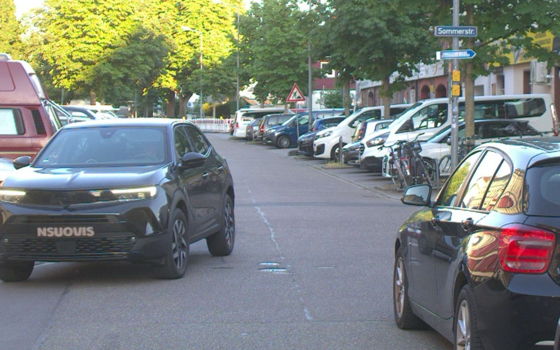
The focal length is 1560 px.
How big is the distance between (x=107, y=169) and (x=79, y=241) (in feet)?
3.33

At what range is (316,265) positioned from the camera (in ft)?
53.2

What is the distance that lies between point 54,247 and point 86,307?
1.79 m

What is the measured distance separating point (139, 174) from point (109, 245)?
81cm

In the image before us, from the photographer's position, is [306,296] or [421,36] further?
[421,36]

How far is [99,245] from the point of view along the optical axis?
1416 cm

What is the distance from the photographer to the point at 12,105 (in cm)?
2455

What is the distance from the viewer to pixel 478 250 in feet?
27.0

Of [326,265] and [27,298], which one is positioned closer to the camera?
[27,298]

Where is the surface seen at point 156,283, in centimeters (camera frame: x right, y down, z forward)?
(-115, 101, 1450)

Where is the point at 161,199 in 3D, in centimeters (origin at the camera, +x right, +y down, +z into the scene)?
(-110, 22, 1434)

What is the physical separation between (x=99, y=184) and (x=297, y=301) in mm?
2380

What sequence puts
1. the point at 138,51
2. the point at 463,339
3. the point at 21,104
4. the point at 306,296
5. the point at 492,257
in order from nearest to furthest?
the point at 492,257
the point at 463,339
the point at 306,296
the point at 21,104
the point at 138,51

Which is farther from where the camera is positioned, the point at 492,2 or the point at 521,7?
the point at 521,7

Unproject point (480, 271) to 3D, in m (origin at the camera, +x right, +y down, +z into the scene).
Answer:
(1.03, 0.49, 8.08)

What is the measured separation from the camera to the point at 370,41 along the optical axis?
4822cm

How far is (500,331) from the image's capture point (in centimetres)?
817

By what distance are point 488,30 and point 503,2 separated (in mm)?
3878

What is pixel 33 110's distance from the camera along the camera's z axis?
2455 centimetres

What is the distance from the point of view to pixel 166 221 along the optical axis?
14294mm

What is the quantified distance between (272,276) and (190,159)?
148 cm

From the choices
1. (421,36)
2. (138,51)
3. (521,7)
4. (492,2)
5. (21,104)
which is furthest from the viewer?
(138,51)

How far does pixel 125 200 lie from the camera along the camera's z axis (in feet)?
46.7
